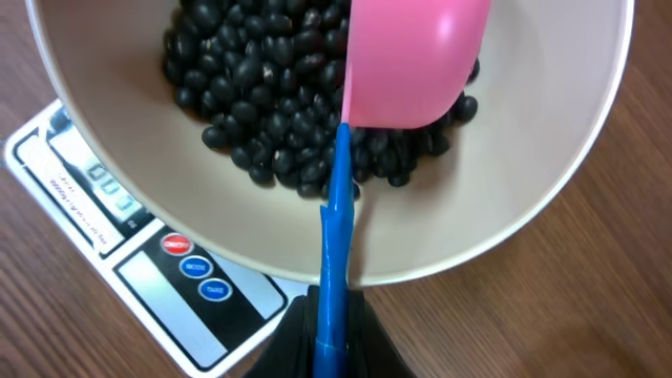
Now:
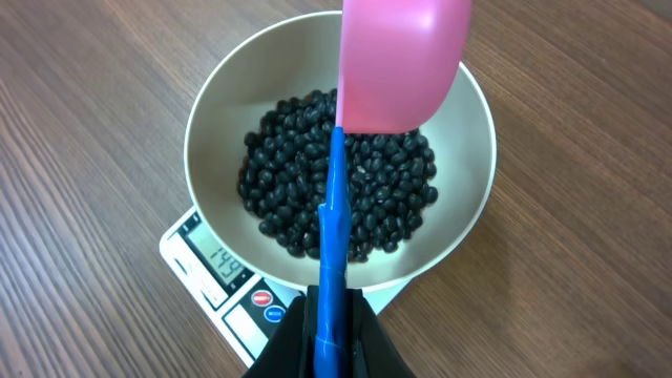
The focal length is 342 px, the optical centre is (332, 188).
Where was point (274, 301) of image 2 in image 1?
[196, 250]
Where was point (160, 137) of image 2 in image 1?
out of view
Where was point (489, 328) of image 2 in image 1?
[468, 289]
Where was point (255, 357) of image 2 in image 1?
[166, 324]
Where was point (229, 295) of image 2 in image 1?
[126, 237]
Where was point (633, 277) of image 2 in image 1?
[624, 240]
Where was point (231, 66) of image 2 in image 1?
out of view
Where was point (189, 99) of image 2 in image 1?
out of view
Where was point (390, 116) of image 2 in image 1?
moved
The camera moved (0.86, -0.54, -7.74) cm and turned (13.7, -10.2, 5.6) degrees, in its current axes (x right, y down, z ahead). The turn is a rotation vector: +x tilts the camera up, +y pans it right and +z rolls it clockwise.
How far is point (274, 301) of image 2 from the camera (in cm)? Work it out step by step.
Match in image 1: (196, 250)
Lens distortion: small
With the camera's turn undone = (196, 250) rotated by (-13.7, 10.2, -5.6) degrees = (266, 345)
Disparity in y = 345 − 301 = 44 px
Pixels from centre = 345 − 188 = 157 px
Depth = (focal length × move down − pixels from centre × move ahead) ÷ disparity = (342 × (-0.54) − 157 × (-7.74)) ÷ 44 = (-184.68 − (-1215.18)) ÷ 44 = 1030.5 ÷ 44 = 23.4 cm
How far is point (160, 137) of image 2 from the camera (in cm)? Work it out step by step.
Match in image 1: out of view, so can't triangulate
Depth by eye ≈ 30.6 cm
